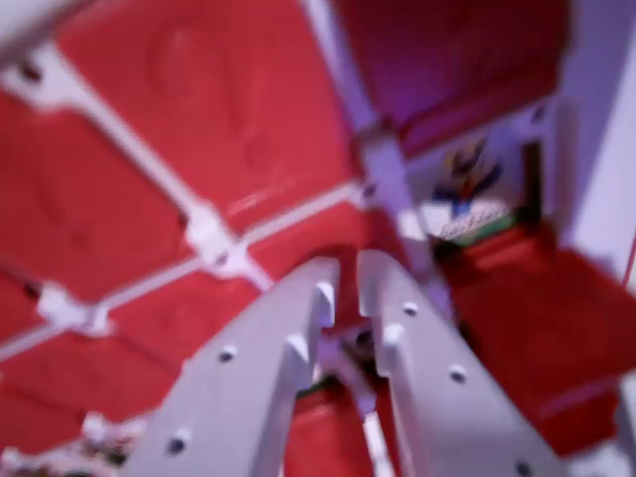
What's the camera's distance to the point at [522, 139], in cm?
Roughly 6.6 centimeters from the viewpoint.

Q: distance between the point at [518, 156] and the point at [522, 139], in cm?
Somewhere around 0.4 centimeters.

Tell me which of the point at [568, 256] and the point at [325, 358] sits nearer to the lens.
the point at [568, 256]

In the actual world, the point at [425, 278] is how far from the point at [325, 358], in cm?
The distance is about 3.8 centimeters.

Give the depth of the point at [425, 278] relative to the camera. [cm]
I'd estimate 7.7 centimeters.

